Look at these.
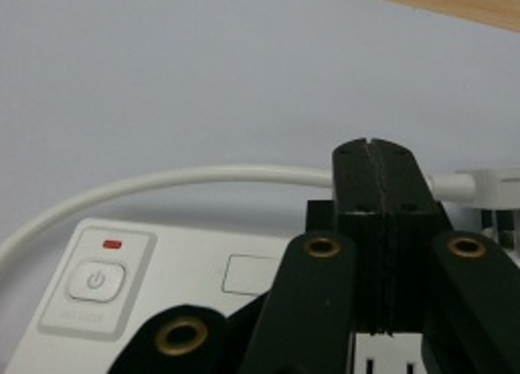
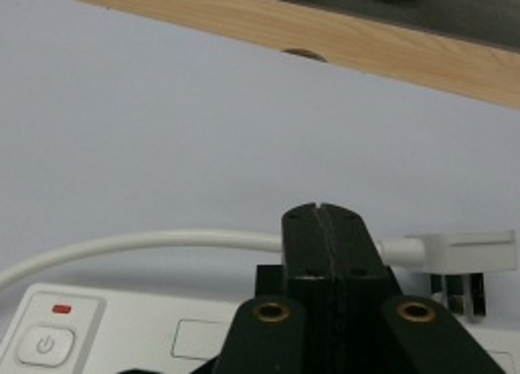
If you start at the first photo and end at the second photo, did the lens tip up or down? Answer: up
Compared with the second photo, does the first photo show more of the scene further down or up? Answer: down
